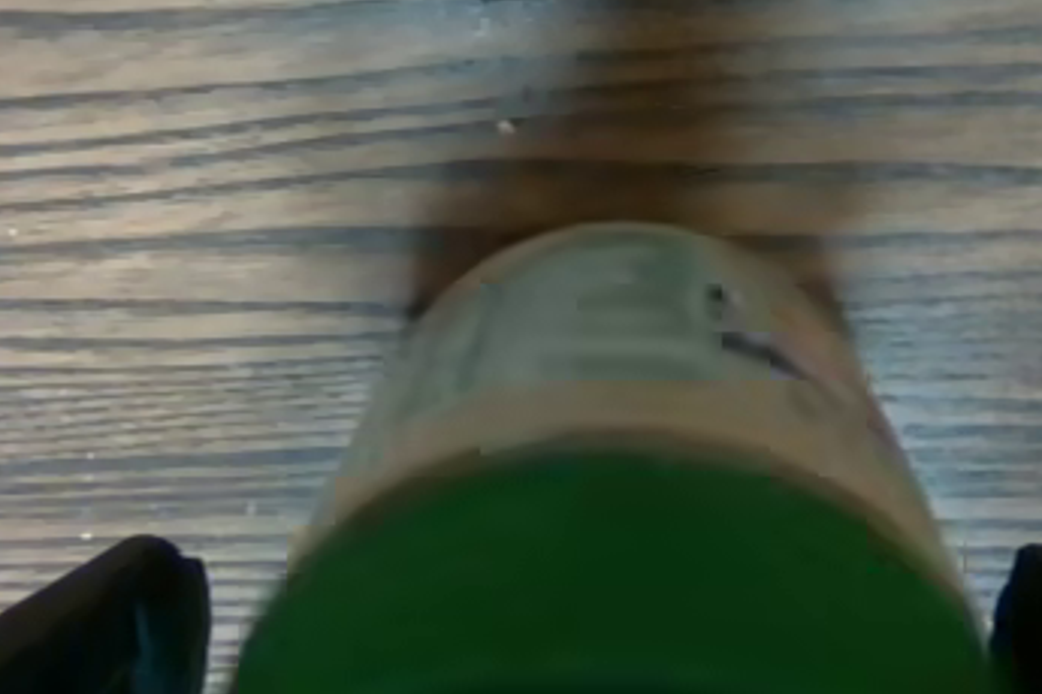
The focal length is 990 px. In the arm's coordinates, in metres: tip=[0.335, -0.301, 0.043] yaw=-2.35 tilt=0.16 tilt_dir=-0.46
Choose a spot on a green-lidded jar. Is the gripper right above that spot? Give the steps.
Green-lidded jar: pixel (620, 592)
Spot straight below the gripper: (590, 386)
Gap right in the image: about 0.005 m
Gap up in the image: about 0.019 m, ignoring height (the point only appears below the landing spot because of the viewpoint)
Image right, in the arm's axes = (cos(yaw), sin(yaw)) = (cos(-2.35), sin(-2.35)) = (-0.703, -0.711)
Image up, in the arm's axes = (-sin(yaw), cos(yaw)) = (0.711, -0.703)
Move = gap right * image right + gap up * image up = 0.005 * (-0.703, -0.711) + 0.019 * (0.711, -0.703) = (0.010, -0.017) m
Goal = tip + move = (0.335, -0.301) + (0.010, -0.017) = (0.345, -0.318) m
Length of the move = sqrt(0.010^2 + (-0.017)^2) = 0.01972 m
Lined up (within 0.02 m)? 0.01972 < 0.02, so yes
